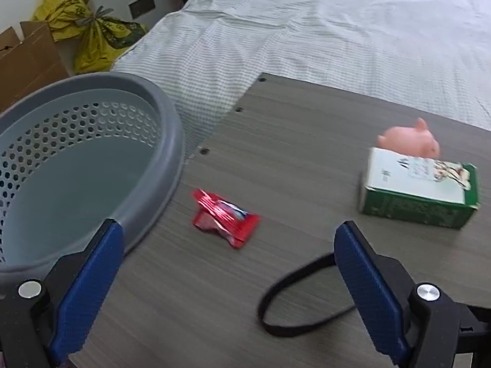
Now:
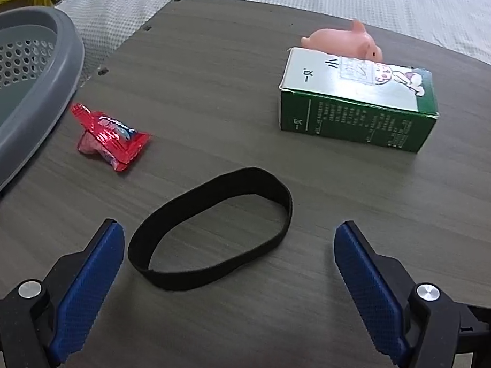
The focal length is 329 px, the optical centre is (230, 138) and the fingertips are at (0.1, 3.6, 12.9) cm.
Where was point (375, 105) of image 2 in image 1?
[434, 200]
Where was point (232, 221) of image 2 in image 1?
[331, 288]
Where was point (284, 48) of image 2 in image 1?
[363, 141]
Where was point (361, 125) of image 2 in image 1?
[421, 212]
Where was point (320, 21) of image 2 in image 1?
[389, 110]
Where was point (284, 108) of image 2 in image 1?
[367, 201]
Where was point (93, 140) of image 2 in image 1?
[211, 220]
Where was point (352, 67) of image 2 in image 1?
[418, 166]
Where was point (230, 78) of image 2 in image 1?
[319, 166]
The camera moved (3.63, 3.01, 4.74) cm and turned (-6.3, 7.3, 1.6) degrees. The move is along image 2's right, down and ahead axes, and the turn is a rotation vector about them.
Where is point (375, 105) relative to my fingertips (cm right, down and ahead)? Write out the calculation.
Match in image 1: (434, 200)
Lens distortion: too large to triangulate
Depth ~ 14.0 cm
Right of the camera ~ 6.7 cm
Down from the camera ~ -1.5 cm
Offset = (right, down, depth) - fingertips = (6.7, -1.5, 14.0) - (0.1, 3.6, 12.9) = (6.6, -5.1, 1.1) cm
Would closing now pinch that exact spot? no
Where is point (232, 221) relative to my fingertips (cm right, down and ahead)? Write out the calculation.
Match in image 1: (331, 288)
Lens distortion: too large to triangulate
Depth ~ 14.4 cm
Right of the camera = (x - centre x) * depth / focal length = (232 - 230) * 14.4 / 329 = 0.1 cm
Down from the camera = (y - centre y) * depth / focal length = (221 - 138) * 14.4 / 329 = 3.6 cm
Offset = (right, down, depth) - fingertips = (0.1, 3.6, 14.4) - (0.1, 3.6, 12.9) = (0.0, 0.0, 1.5) cm
Would closing now pinch that exact spot? maybe
